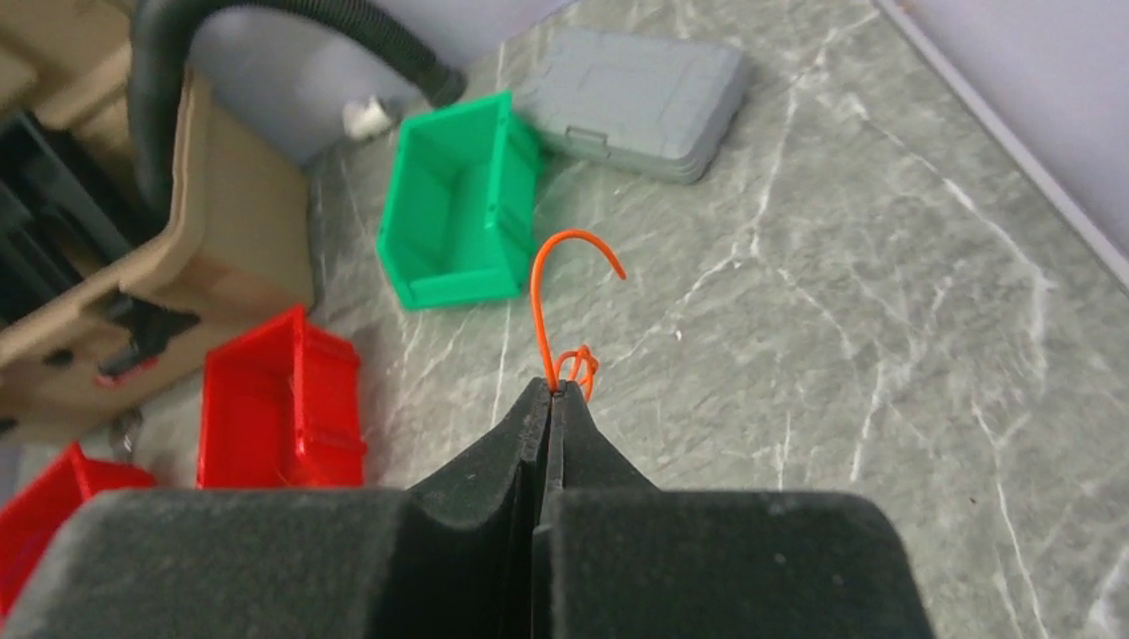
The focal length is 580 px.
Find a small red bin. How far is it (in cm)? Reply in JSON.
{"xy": [280, 433], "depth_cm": 57.2}
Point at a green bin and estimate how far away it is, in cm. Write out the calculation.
Location: (457, 246)
Endpoints: (451, 304), (468, 103)
Size in pixels = √((468 - 451)² + (304 - 103)²) = 202 px
True size ≈ 18.6 cm
Depth = focal length × true size / size in pixels = 580 × 18.6 / 202 = 53.4 cm
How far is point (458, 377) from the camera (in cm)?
51.7
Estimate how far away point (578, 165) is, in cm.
55.3
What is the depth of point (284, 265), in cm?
58.9
